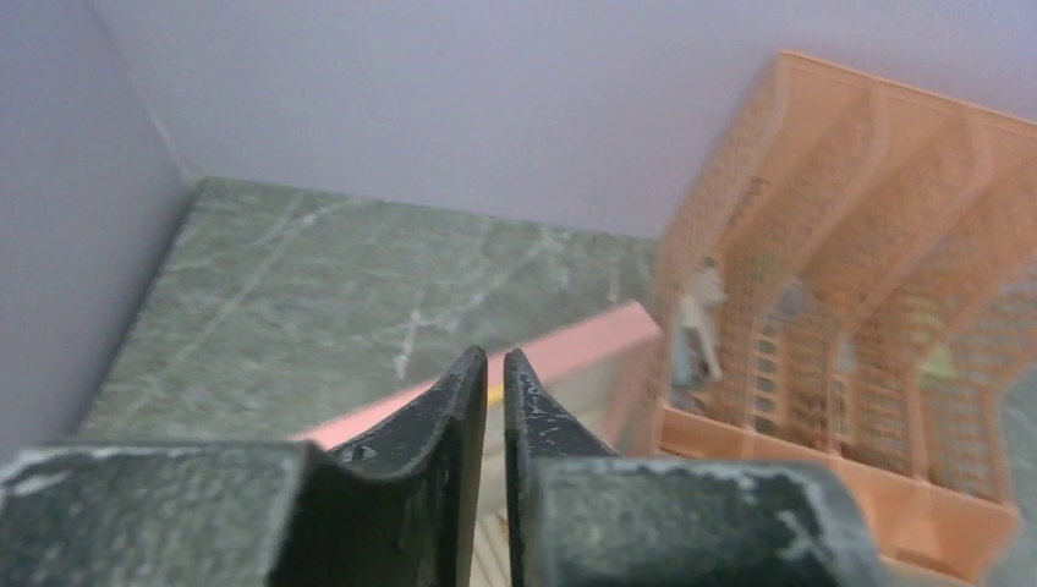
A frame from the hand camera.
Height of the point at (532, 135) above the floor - 13 centimeters
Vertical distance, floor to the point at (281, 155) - 5 centimeters
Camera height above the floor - 52 centimeters
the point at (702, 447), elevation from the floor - 5 centimeters
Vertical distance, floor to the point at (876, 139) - 25 centimeters
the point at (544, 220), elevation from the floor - 0 centimeters
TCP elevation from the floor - 39 centimeters
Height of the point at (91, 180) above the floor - 11 centimeters
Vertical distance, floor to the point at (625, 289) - 0 centimeters
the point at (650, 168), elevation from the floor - 11 centimeters
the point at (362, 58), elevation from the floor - 20 centimeters
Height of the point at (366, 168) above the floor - 5 centimeters
